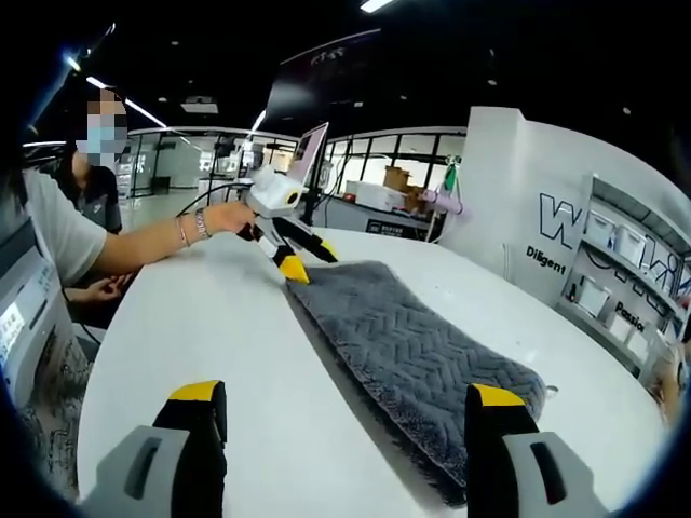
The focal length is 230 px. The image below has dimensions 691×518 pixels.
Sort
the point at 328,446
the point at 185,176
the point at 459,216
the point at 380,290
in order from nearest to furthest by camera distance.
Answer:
1. the point at 328,446
2. the point at 380,290
3. the point at 459,216
4. the point at 185,176

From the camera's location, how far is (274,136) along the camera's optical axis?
4889 millimetres

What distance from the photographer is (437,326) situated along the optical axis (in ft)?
0.863

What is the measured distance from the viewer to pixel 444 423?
126 mm

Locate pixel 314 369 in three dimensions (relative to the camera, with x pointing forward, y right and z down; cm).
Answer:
(20.6, -3.2, 8.9)

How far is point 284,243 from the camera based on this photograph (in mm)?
320

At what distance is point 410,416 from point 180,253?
45.4 cm

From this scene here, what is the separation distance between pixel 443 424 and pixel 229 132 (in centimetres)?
676.0

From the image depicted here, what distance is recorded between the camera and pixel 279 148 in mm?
4826

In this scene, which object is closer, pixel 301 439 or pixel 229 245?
pixel 301 439

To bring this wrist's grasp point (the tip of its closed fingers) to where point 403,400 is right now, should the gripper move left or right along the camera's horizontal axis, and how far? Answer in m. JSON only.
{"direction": "right", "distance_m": 0.030}

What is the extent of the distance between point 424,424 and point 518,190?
2.654 m

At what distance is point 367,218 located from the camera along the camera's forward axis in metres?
2.182

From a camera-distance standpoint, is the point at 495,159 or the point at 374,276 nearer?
the point at 374,276

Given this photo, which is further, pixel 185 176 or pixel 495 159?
pixel 185 176

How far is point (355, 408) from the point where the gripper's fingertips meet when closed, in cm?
7.3

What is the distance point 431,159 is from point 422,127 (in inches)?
27.72

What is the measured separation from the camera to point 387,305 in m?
0.286

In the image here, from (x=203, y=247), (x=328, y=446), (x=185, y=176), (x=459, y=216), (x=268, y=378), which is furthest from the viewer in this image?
(x=185, y=176)

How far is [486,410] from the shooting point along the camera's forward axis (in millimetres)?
69

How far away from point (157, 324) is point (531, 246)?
109.17 inches

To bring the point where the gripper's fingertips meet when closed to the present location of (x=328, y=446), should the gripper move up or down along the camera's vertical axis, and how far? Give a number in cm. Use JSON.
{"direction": "down", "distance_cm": 6.9}

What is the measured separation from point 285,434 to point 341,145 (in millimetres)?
6194

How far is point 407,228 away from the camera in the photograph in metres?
2.463

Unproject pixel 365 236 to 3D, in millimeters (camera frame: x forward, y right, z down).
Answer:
(857, 69, -154)

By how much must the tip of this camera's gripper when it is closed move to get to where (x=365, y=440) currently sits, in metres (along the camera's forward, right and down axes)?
(0.015, 0.003, 0.071)

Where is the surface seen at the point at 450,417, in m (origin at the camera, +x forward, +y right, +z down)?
(0.133, 0.076, 0.104)
